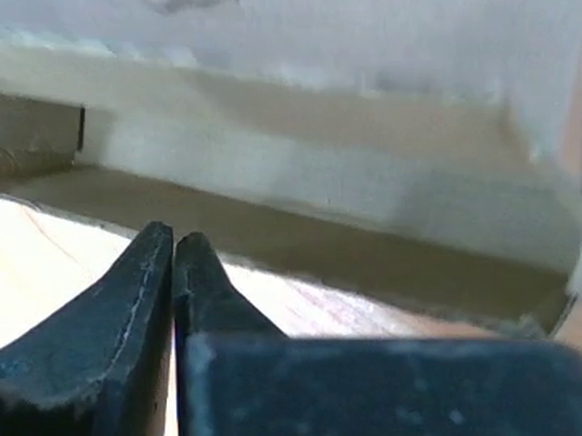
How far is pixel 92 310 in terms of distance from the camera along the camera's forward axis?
0.094m

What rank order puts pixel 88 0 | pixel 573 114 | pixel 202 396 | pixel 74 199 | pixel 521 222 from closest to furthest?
1. pixel 202 396
2. pixel 573 114
3. pixel 88 0
4. pixel 521 222
5. pixel 74 199

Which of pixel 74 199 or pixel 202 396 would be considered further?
pixel 74 199

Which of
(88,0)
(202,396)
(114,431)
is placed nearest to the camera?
(202,396)

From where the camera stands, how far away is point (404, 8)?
122 millimetres

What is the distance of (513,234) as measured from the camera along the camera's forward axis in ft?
0.579

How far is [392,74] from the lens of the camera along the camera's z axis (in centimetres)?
11.8

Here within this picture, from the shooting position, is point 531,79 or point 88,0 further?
point 88,0

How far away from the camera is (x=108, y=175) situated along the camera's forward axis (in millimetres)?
231

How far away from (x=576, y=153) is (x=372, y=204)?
0.086 m

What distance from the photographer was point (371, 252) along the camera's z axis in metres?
0.187

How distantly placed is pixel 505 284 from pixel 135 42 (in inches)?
4.01

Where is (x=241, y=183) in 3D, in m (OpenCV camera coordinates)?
(-0.016, -0.011, 0.213)

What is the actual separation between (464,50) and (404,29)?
0.038ft

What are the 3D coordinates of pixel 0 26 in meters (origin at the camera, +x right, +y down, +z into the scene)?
(-0.073, -0.048, 0.161)

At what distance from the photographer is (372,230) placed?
0.195 metres

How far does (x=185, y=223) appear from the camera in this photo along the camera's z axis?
0.200 m

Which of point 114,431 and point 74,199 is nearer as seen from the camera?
point 114,431

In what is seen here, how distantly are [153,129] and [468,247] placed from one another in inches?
4.19

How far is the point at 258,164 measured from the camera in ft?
0.689

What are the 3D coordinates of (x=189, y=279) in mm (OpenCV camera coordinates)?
(-16, 10, 109)
